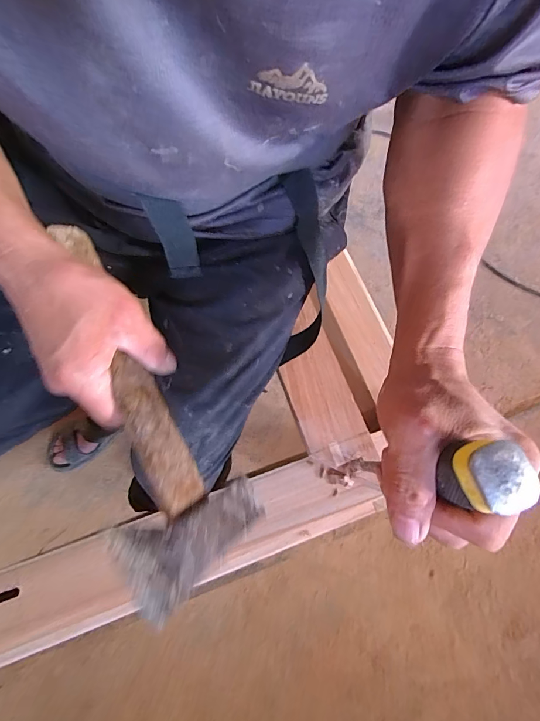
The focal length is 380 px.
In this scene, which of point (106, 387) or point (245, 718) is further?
point (245, 718)

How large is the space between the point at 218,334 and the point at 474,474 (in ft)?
0.887

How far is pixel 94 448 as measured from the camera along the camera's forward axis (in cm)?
86.3

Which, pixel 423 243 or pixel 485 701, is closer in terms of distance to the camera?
pixel 423 243

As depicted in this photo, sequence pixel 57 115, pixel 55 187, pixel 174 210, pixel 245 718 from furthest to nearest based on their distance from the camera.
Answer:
pixel 245 718 > pixel 55 187 > pixel 174 210 > pixel 57 115

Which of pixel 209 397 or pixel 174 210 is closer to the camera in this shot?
pixel 174 210

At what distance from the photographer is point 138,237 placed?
380 millimetres

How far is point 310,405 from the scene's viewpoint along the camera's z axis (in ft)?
1.404

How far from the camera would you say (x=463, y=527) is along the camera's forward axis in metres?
0.192

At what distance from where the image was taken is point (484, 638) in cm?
76.6

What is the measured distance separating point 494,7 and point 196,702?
3.363ft

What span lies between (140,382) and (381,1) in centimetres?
26.0

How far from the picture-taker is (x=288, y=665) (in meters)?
0.745

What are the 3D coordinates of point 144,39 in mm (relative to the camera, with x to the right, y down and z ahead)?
(-63, -163, 192)

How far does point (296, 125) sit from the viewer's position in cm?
26.7

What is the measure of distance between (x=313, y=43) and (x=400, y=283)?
15.4cm

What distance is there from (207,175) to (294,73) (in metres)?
0.091

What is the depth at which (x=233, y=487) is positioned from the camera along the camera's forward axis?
0.822ft

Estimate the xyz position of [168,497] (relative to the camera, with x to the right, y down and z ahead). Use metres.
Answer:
(-0.062, 0.083, 0.229)

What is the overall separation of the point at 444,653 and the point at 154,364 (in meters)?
0.867

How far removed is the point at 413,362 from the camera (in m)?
0.237

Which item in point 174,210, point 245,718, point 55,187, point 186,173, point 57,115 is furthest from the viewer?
point 245,718

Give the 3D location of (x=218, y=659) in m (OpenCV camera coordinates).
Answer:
(-0.101, 0.589, 0.746)
